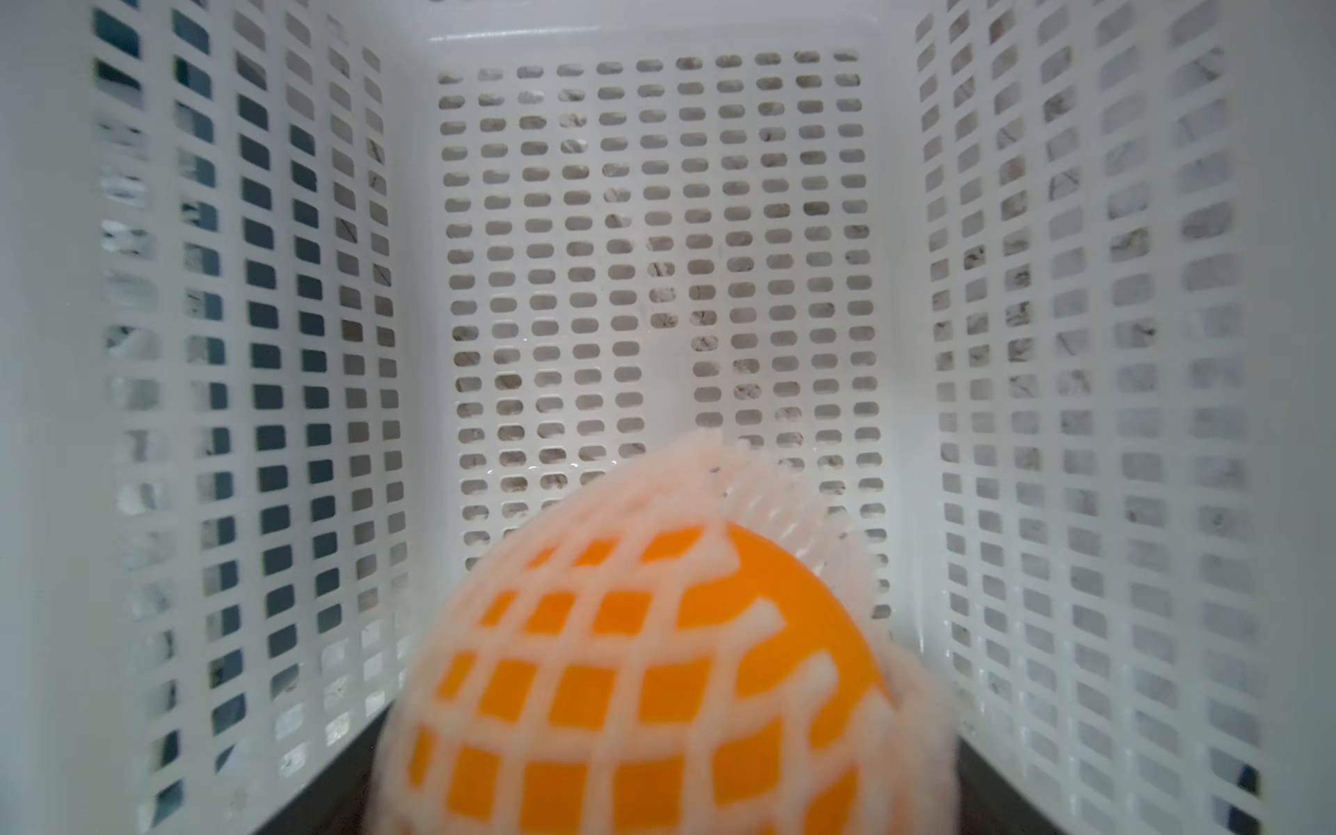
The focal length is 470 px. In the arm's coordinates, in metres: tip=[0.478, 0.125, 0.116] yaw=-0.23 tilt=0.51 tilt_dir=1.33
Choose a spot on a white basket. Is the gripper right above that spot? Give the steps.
White basket: pixel (934, 241)
Going straight down, the gripper lands at: (658, 563)
Offset right in the image ≈ 0.100 m
Offset up in the image ≈ 0.114 m
Image right, in the arm's axes = (cos(yaw), sin(yaw)) = (cos(-0.23), sin(-0.23)) = (0.974, -0.228)
Image up, in the arm's axes = (-sin(yaw), cos(yaw)) = (0.228, 0.974)
Move = offset right × image right + offset up × image up = 0.100 × (0.974, -0.228) + 0.114 × (0.228, 0.974) = (0.123, 0.088) m
Goal = tip + move = (0.478, 0.125) + (0.123, 0.088) = (0.601, 0.213) m
Distance to move = √(0.123² + 0.088²) = 0.151 m
Lined up (within 0.02 m)? 0.151 ≥ 0.02, so no
